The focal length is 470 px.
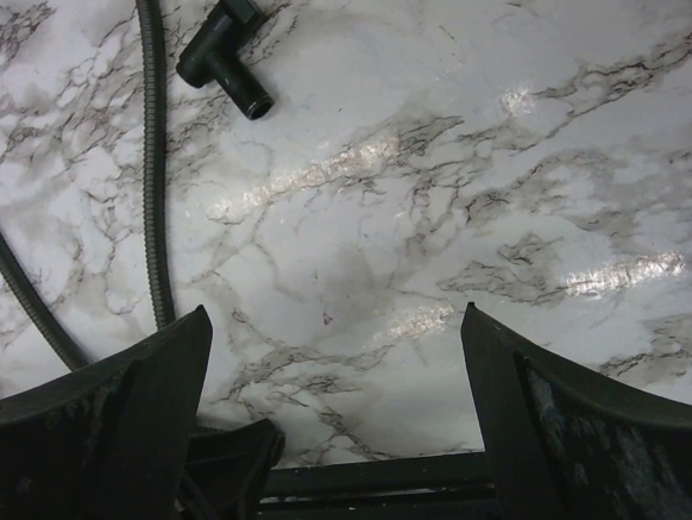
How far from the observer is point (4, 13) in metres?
0.358

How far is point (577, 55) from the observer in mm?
244

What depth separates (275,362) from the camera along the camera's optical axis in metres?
0.341

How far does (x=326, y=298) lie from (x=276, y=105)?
131 millimetres

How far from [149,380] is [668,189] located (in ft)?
0.865

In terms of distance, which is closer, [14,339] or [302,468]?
[302,468]

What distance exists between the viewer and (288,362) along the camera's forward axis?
0.338m

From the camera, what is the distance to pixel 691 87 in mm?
231

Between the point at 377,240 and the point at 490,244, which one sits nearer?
the point at 490,244

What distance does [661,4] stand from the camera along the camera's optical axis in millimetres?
228

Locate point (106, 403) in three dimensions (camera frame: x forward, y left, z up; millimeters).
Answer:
(88, 45, -27)

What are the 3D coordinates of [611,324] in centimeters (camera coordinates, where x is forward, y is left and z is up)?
(26.4, -15.3, -3.7)

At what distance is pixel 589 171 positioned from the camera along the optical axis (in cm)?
25.3

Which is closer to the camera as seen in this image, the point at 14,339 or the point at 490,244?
the point at 490,244

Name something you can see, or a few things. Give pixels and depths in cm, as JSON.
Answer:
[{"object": "hose", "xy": [151, 151], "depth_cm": 32.8}]

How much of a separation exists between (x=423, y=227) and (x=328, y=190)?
66 millimetres

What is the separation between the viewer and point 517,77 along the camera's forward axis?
255 millimetres

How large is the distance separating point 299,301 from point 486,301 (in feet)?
0.412
